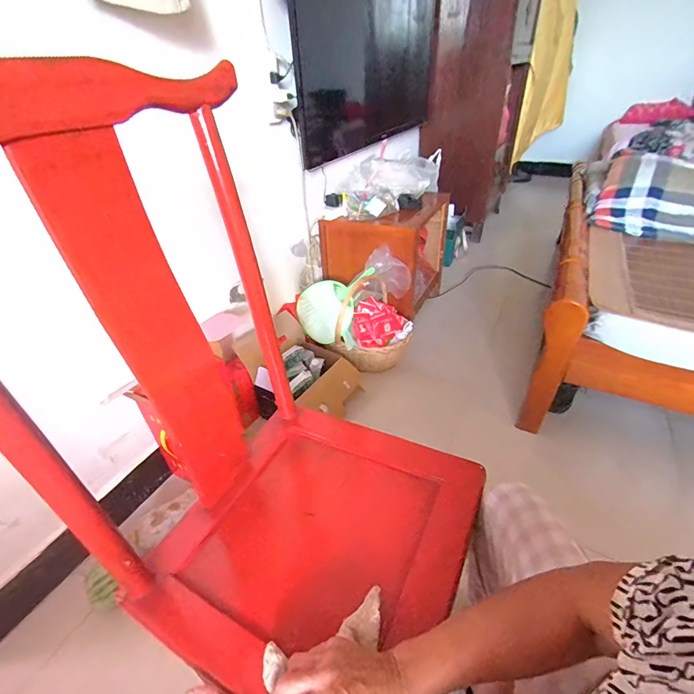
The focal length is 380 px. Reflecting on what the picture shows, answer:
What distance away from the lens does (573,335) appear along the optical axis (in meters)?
1.01

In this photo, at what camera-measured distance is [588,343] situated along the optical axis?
100.3 cm

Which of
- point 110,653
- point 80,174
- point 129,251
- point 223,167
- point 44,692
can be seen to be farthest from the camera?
point 110,653

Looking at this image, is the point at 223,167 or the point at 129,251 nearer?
the point at 129,251

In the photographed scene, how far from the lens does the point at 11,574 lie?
32.96 inches

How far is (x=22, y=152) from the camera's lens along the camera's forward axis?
34.9 cm

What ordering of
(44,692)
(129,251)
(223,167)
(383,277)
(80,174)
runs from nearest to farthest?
(80,174)
(129,251)
(223,167)
(44,692)
(383,277)

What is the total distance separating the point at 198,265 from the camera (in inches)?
44.17

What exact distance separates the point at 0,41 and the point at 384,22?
2.23 m

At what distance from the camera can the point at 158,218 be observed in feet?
3.36

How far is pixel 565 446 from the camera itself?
48.22 inches

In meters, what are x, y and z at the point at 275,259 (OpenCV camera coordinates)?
(-0.274, -0.337, 1.470)

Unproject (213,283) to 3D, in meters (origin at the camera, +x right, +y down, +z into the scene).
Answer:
(-0.403, -0.191, 1.153)

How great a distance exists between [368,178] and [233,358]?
3.154ft

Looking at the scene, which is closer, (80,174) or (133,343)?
(80,174)

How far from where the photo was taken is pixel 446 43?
2269 mm

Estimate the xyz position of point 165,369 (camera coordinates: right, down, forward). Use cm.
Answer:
(-23.6, 2.9, 50.0)

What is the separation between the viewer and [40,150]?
0.36m

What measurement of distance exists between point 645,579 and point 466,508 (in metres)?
0.33

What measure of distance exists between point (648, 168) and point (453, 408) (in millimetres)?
1480

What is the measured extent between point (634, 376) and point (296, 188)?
3.893ft

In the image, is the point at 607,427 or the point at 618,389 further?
the point at 607,427

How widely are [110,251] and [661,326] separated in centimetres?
113.8
